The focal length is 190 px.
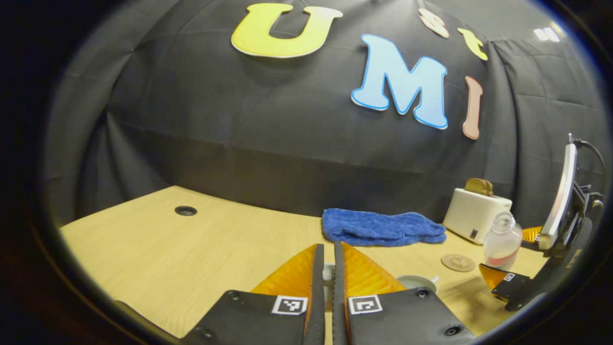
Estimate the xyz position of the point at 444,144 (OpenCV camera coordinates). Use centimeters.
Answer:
(49.0, -11.0, 54.2)

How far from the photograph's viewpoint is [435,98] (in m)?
0.513

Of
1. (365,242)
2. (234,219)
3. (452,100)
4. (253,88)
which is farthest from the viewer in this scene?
(452,100)

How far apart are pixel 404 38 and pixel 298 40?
0.417 m

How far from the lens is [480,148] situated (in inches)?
21.80

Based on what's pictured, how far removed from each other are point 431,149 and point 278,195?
53.0 cm

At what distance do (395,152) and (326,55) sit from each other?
1.351 feet

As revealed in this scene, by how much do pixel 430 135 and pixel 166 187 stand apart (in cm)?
92.5

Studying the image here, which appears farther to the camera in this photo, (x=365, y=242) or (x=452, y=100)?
(x=452, y=100)

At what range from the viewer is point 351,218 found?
500 mm

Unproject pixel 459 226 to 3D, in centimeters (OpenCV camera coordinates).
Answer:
(50.5, 22.1, 45.9)

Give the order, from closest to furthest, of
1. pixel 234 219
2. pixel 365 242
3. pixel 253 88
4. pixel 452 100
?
pixel 365 242, pixel 234 219, pixel 253 88, pixel 452 100

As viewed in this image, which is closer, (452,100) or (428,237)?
(428,237)

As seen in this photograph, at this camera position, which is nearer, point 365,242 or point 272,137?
point 365,242

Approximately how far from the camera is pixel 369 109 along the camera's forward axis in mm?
512

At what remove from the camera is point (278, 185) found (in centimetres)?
53.7

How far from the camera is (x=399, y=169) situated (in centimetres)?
54.9

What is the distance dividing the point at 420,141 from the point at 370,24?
542 millimetres

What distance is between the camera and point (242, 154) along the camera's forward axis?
0.514 m

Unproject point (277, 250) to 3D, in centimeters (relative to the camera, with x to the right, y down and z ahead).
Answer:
(-5.7, 16.6, 33.0)

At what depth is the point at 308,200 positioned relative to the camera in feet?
1.803

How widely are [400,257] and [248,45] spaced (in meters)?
0.767

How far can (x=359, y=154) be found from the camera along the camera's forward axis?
53.3 centimetres
